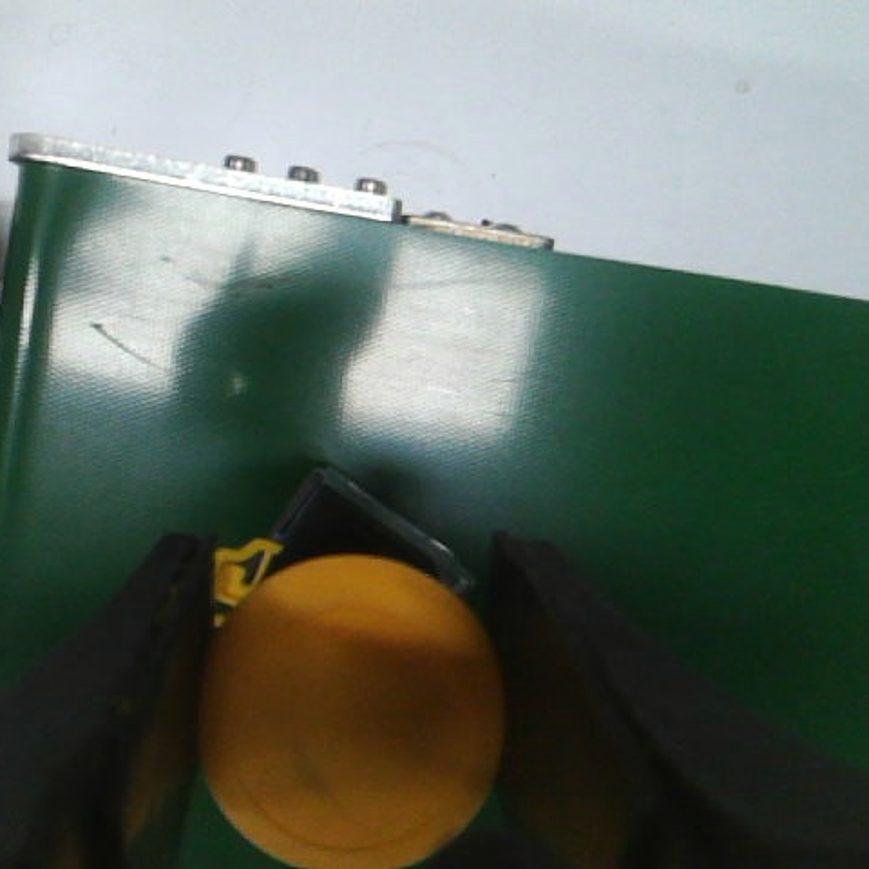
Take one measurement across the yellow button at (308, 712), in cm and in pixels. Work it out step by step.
Actual span ≈ 3.8 cm
Edge pixels: (201, 712), (502, 712)
Apparent span = 502 - 201 = 301 px
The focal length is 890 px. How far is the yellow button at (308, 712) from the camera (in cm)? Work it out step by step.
Depth = focal length × actual span / apparent span = 890 × 3.8 / 301 = 11.2 cm
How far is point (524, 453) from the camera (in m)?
0.19
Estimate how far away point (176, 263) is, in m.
0.19
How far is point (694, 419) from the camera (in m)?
0.19
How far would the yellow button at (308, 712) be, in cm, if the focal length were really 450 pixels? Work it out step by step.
Depth = focal length × actual span / apparent span = 450 × 3.8 / 301 = 5.7 cm
